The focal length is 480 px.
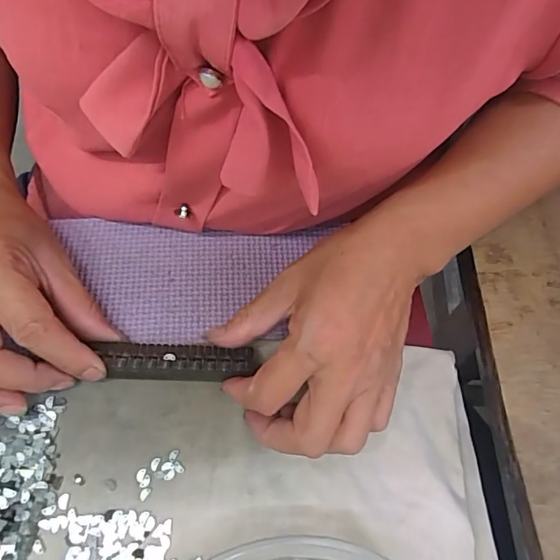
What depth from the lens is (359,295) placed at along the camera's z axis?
233 mm

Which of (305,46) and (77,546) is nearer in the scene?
(305,46)

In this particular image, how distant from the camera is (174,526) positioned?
236 mm

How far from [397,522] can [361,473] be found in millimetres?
28

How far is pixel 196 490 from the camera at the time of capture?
0.802 ft

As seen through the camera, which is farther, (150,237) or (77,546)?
(150,237)

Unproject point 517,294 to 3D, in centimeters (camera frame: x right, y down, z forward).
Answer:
(14.1, 0.8, 28.2)

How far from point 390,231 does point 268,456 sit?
0.135m

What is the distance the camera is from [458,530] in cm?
24.3

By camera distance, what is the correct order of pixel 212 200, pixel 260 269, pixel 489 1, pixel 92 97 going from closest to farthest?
pixel 489 1 < pixel 92 97 < pixel 212 200 < pixel 260 269

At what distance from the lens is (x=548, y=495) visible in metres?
0.233

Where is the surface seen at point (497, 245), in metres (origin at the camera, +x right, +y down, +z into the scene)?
(0.136, -0.022, 0.298)

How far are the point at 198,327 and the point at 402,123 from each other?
6.37 inches

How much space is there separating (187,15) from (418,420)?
0.230 meters

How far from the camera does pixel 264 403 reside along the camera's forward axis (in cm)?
22.8

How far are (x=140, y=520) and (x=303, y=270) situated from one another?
14.9 centimetres

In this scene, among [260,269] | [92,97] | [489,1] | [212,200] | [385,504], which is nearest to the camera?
[489,1]

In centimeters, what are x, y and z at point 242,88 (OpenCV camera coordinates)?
(-1.5, -7.4, 18.4)

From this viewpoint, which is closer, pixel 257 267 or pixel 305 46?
pixel 305 46

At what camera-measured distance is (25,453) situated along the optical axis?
0.793ft

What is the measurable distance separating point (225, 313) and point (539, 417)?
183 millimetres

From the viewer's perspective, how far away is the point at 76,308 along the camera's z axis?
25.8 cm

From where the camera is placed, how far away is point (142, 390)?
264 millimetres
